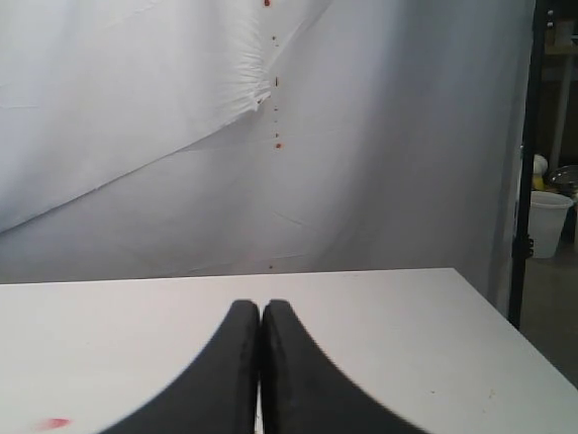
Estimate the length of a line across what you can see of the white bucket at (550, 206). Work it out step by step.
Actual span ≈ 32.9 cm
Edge pixels: (545, 257), (552, 193)
Span in pixels = √((552 - 545)² + (257 - 193)²) = 64 px
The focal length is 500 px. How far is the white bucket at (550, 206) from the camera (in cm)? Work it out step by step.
Depth = focal length × actual span / span in pixels = 500 × 32.9 / 64 = 257.0 cm
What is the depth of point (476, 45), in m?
0.90
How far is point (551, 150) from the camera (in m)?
3.44
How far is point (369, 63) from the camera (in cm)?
90.4
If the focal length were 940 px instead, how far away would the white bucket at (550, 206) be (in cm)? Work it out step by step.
Depth = focal length × actual span / span in pixels = 940 × 32.9 / 64 = 483.2 cm
